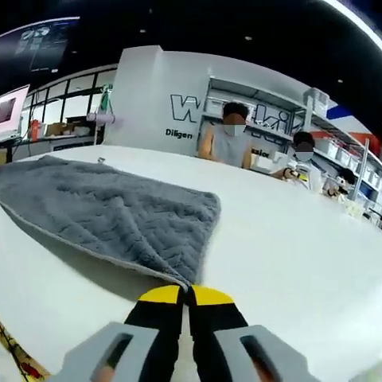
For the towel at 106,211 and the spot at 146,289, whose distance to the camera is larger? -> the towel at 106,211
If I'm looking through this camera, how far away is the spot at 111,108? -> roughly 241.5 cm
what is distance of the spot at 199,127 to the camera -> roughly 235.1 cm
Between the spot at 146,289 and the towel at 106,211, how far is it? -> roughly 14.4 cm
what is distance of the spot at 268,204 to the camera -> roughly 44.6 cm
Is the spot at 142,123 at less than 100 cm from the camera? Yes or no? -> no
